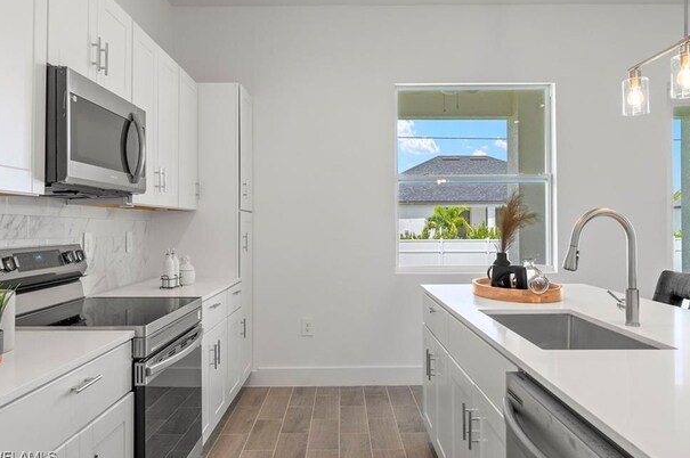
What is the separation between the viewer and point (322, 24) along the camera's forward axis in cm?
353

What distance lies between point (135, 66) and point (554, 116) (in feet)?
10.1

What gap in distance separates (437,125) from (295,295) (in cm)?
182

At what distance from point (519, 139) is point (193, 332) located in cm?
297

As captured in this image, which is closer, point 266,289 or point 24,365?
point 24,365

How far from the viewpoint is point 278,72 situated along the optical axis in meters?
3.53

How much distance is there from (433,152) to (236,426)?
2.53 m

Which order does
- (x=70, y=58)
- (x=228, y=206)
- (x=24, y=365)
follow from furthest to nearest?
1. (x=228, y=206)
2. (x=70, y=58)
3. (x=24, y=365)

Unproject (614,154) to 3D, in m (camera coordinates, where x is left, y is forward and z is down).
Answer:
(-2.16, 3.58, -0.60)

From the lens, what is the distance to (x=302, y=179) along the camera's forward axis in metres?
3.53

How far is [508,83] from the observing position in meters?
3.60

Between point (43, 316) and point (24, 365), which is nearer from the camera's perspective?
point (24, 365)

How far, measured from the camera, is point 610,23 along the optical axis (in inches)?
141

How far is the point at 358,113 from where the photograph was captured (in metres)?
3.54

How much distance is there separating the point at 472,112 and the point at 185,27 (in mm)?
2426

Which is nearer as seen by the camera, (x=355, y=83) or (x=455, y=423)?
(x=455, y=423)

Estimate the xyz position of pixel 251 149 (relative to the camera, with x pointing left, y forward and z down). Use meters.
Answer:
(0.73, 3.48, -0.62)

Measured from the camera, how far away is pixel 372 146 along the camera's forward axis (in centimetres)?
354

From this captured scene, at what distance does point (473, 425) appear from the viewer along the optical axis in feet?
5.17

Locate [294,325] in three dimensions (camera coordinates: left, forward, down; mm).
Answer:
(396, 3503, 759)

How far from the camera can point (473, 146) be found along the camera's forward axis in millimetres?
3718

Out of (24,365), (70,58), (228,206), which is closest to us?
(24,365)

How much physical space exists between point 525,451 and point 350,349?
8.36ft
